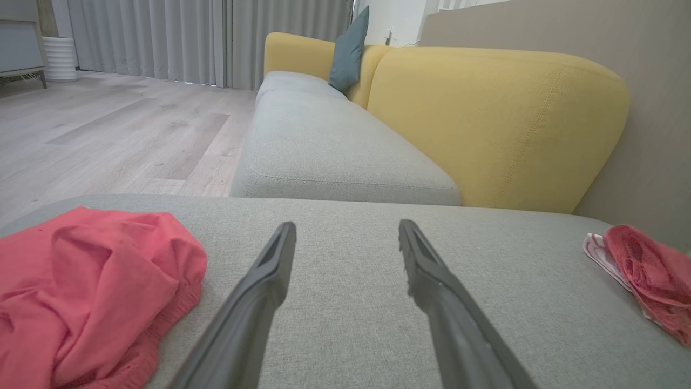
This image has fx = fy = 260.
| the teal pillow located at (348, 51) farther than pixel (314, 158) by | 107.2 centimeters |
